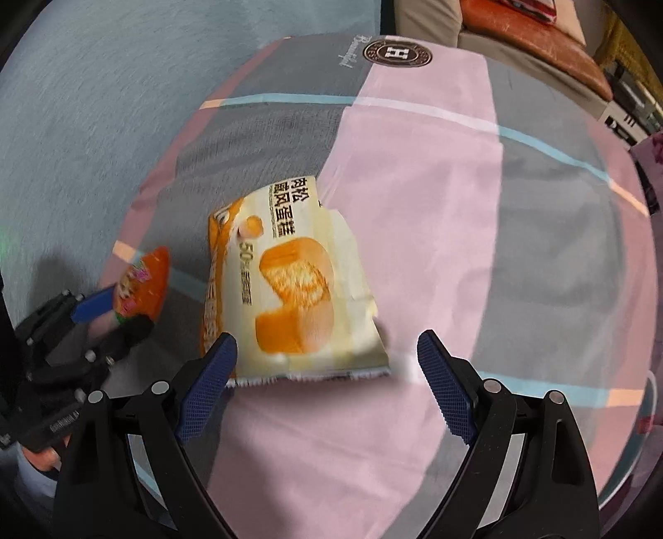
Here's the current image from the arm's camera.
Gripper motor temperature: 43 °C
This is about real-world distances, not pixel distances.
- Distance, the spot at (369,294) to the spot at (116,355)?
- About 15.5 cm.
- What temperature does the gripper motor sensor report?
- 43 °C
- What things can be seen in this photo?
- A cream and orange snack packet, a small orange packet, black grippers, a striped cloth-covered surface and some furniture are in view.
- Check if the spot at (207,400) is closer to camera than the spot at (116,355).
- Yes.
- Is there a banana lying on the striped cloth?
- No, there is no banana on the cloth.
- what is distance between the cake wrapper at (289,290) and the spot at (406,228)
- About 8.1 cm.
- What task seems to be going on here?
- Picking up snack packets
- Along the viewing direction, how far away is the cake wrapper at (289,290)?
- About 14.1 cm.
